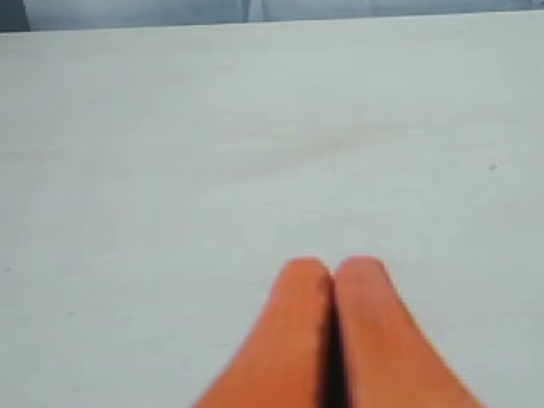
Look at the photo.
Looking at this photo, what's the depth of point column 512, row 86, in cm? -> roughly 58 cm
Looking at this photo, what's the depth of point column 219, row 229, in cm? -> roughly 47 cm
Looking at this photo, what's the depth of point column 450, row 197, in cm? -> roughly 47 cm
Looking at this photo, what's the depth of point column 190, row 301, in cm? -> roughly 42 cm
Looking at this photo, what's the depth of point column 343, row 56, in cm? -> roughly 64 cm
Looking at this photo, what's the depth of point column 136, row 115, in cm? -> roughly 59 cm
